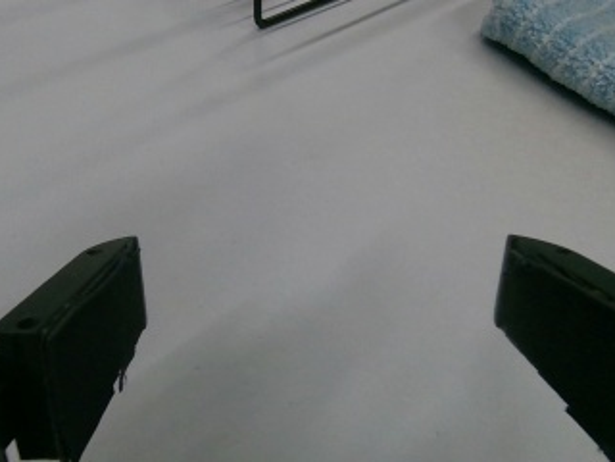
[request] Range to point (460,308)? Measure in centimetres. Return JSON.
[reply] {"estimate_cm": 14.7}
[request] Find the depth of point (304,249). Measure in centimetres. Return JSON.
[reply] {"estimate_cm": 15.4}
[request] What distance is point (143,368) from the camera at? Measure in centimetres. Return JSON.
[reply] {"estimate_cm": 12.4}
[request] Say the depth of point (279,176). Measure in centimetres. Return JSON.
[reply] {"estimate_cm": 17.2}
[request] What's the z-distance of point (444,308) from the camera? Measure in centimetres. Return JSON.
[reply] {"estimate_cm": 14.6}
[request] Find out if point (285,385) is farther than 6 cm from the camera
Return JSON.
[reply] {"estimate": true}
